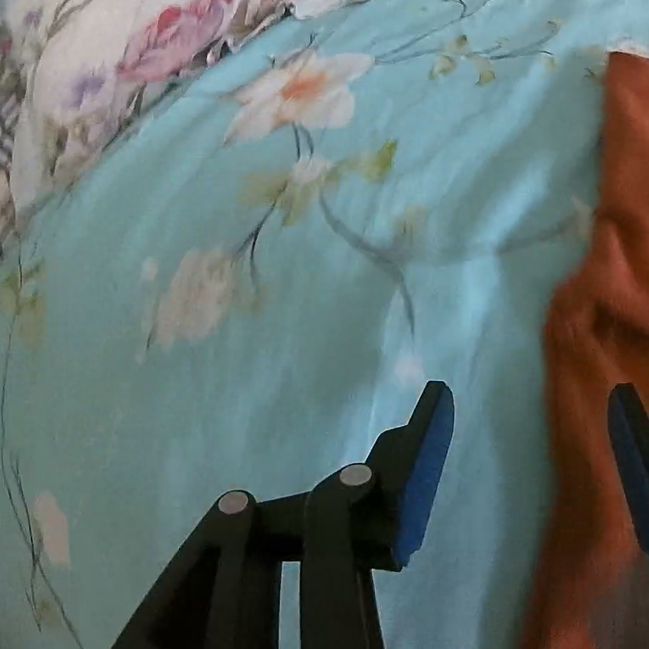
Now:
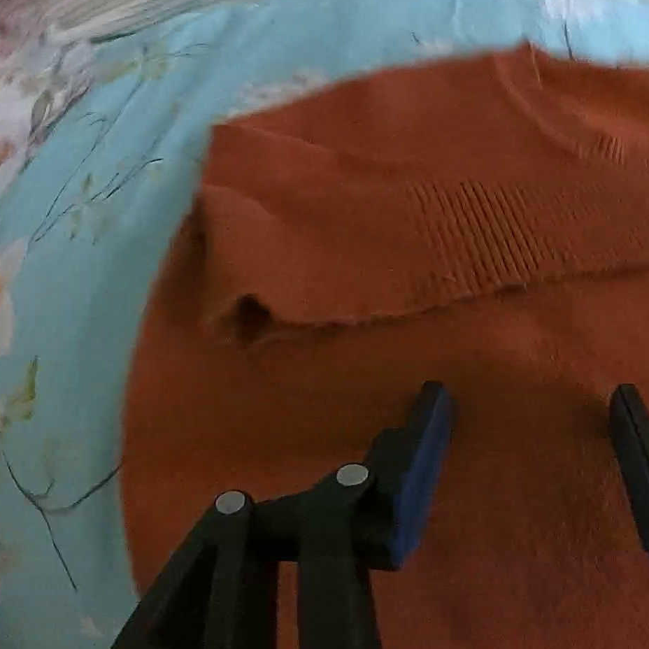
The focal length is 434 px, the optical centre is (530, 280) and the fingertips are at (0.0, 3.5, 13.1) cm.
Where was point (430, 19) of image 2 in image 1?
out of view
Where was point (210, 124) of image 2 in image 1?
[594, 50]
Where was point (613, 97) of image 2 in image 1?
out of view
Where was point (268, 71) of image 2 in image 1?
[633, 32]
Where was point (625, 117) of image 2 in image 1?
out of view
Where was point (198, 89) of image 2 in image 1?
[569, 19]
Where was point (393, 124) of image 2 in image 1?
out of view
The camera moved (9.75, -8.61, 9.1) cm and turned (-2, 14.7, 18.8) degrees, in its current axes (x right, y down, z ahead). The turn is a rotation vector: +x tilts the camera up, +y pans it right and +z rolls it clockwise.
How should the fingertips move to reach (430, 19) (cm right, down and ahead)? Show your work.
In image 1: out of view, so can't triangulate
Depth by eye ~ 25.8 cm
Right of the camera ~ -7.0 cm
Down from the camera ~ -18.3 cm
Offset = (right, down, depth) - fingertips = (-7.0, -18.3, 25.8) - (0.0, 3.5, 13.1) = (-7.0, -21.8, 12.7) cm
Would closing now pinch that exact spot? no
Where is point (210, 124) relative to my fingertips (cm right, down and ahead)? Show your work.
In image 1: (594, 50)
Lens distortion: too large to triangulate
Depth by eye ~ 18.2 cm
Right of the camera ~ -18.0 cm
Down from the camera ~ -8.8 cm
Offset = (right, down, depth) - fingertips = (-18.0, -8.8, 18.2) - (0.0, 3.5, 13.1) = (-18.0, -12.3, 5.1) cm
Would closing now pinch that exact spot? no
